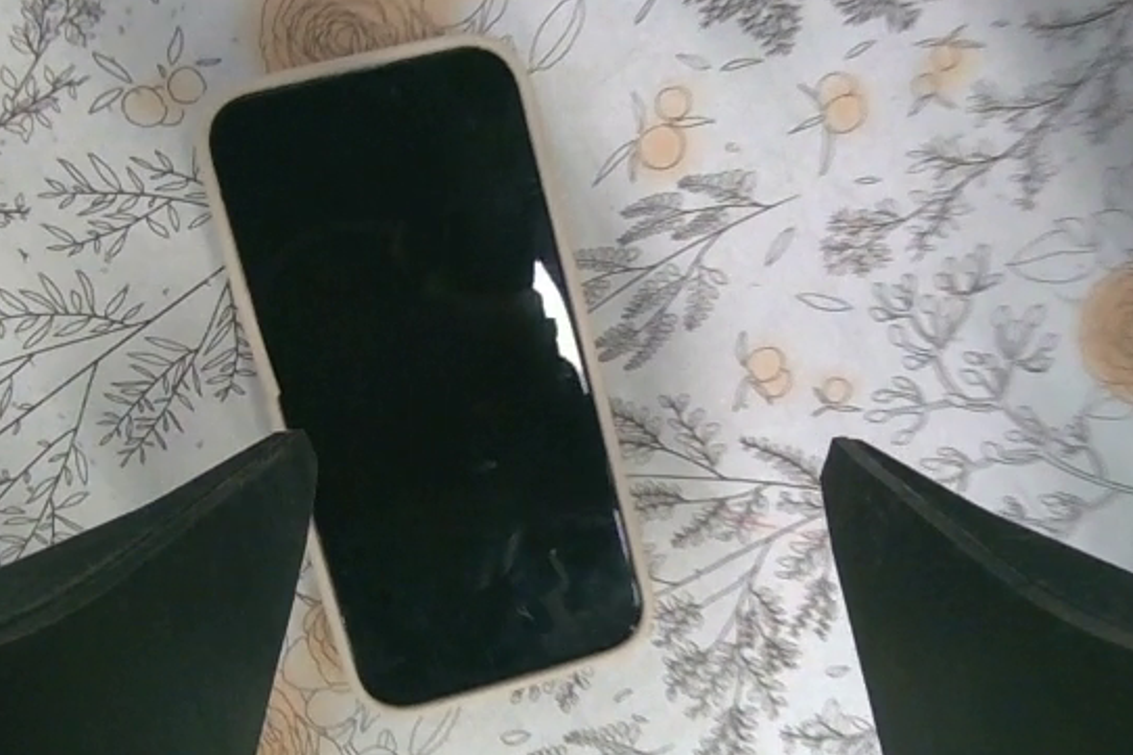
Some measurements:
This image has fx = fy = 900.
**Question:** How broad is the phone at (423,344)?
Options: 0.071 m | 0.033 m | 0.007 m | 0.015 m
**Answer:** 0.071 m

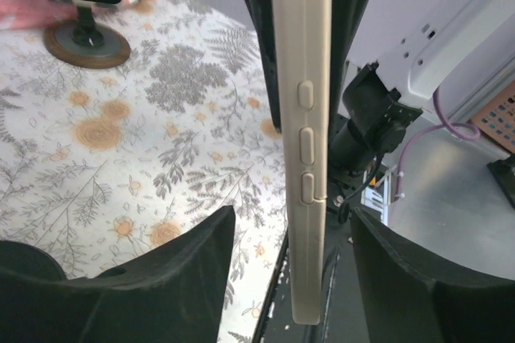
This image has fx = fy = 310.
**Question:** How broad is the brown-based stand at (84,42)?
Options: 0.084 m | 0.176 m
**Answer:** 0.084 m

